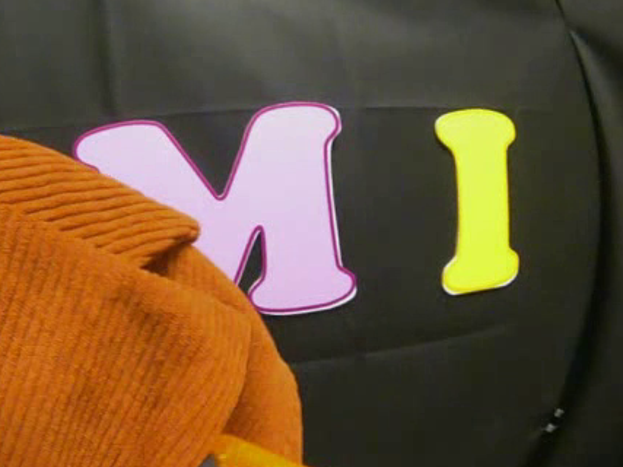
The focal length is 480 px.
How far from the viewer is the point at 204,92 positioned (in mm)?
576

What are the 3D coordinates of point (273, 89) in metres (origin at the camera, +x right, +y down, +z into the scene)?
(-0.039, -0.215, 0.606)

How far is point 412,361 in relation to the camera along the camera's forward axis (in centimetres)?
67.8

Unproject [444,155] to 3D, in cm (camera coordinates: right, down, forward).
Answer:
(21.0, -12.2, 67.9)

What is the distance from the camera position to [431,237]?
0.67 m

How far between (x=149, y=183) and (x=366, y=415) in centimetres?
49.6

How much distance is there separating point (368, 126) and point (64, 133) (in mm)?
414

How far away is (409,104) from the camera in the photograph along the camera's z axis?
0.67 metres

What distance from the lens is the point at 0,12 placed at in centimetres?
48.7

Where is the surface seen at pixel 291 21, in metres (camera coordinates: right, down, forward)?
(0.000, -0.343, 0.627)

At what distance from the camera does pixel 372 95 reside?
0.65 meters

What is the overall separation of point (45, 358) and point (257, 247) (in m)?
0.49

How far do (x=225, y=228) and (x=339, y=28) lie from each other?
15.02 inches

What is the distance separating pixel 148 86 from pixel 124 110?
49mm

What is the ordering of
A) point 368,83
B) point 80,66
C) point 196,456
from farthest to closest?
1. point 368,83
2. point 80,66
3. point 196,456

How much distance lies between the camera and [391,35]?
0.68 meters

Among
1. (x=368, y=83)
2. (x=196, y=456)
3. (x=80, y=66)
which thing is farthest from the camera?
(x=368, y=83)

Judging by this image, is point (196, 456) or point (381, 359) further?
point (381, 359)

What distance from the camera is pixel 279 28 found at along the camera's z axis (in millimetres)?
621

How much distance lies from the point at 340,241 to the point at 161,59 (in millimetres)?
363

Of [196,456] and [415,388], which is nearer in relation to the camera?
[196,456]

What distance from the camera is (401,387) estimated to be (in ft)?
2.23

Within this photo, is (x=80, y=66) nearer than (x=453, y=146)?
Yes
